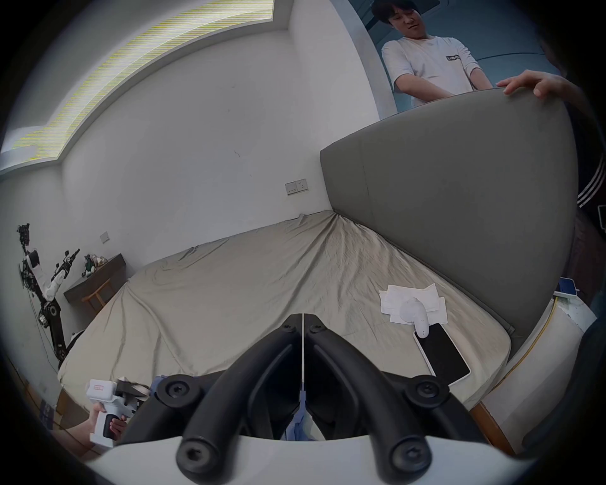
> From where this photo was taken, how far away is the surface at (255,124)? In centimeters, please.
Roughly 121.6 cm.
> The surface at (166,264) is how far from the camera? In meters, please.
Roughly 1.228 m.
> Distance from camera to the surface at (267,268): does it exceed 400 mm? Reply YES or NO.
YES.
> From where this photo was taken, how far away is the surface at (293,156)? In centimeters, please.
Roughly 136.6 cm.
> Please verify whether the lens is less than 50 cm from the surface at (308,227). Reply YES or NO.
NO.
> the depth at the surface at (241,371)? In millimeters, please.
Roughly 53 mm.
